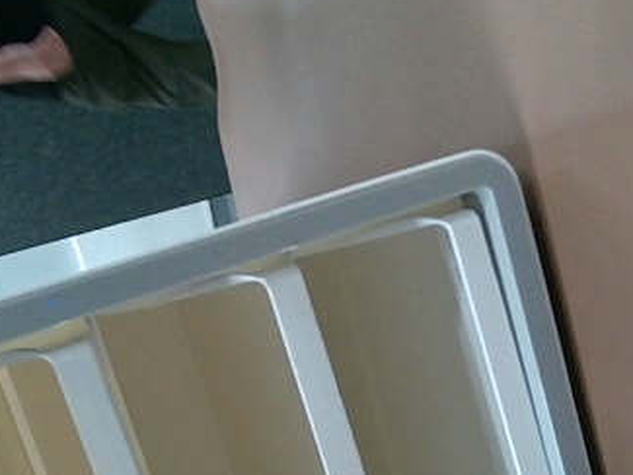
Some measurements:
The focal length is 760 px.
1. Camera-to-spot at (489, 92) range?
270 mm
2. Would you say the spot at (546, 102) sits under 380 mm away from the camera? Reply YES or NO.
YES
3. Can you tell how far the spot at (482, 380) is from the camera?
270 mm
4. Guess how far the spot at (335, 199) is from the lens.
235 mm
